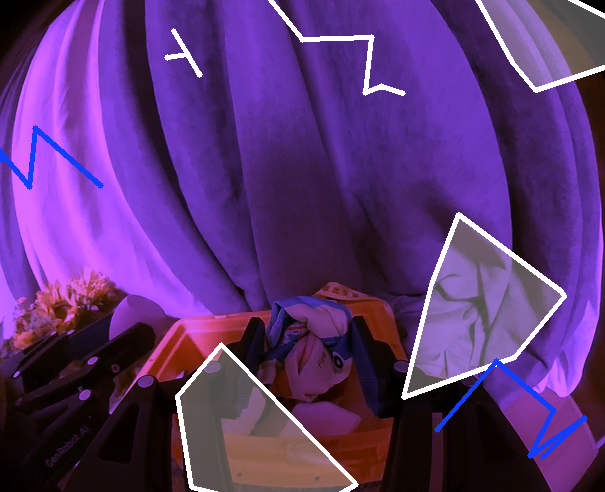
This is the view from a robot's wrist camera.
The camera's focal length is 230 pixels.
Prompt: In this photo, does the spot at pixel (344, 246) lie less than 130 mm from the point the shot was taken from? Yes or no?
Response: No

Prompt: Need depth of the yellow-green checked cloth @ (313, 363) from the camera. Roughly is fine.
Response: 107 mm

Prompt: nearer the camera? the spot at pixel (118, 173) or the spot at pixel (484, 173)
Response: The spot at pixel (484, 173)

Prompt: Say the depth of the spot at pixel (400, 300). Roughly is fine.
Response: 363 mm

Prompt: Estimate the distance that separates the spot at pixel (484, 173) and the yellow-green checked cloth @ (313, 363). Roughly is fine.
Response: 217 mm

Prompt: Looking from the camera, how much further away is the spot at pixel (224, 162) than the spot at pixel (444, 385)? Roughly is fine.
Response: 196 mm

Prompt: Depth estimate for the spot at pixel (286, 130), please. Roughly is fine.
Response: 210 mm

